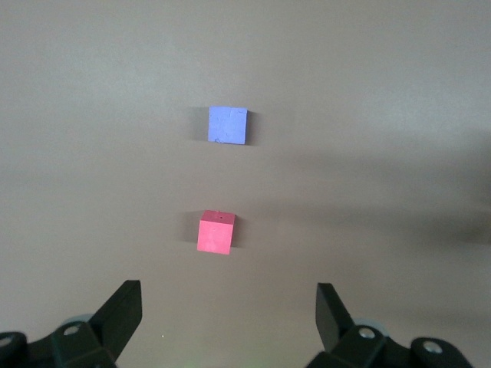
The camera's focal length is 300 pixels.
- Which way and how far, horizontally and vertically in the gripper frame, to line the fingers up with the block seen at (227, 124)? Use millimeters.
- Left 24 millimeters, up 137 millimeters
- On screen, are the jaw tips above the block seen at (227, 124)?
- No
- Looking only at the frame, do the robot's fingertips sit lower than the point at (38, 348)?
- No
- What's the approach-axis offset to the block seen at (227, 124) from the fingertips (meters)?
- 0.34 meters
